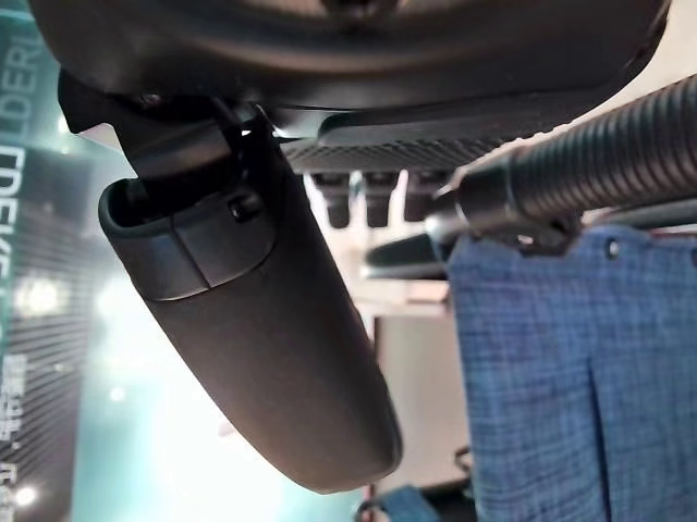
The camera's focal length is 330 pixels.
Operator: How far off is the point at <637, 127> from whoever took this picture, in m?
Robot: About 0.119 m.
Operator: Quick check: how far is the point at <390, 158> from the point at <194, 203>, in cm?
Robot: About 5.0 cm.
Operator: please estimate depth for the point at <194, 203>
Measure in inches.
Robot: About 2.5 in.
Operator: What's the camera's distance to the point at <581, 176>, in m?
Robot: About 0.137 m.
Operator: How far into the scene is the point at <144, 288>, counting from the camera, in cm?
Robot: About 6.2 cm.
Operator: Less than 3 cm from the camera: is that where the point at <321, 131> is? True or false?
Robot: False.
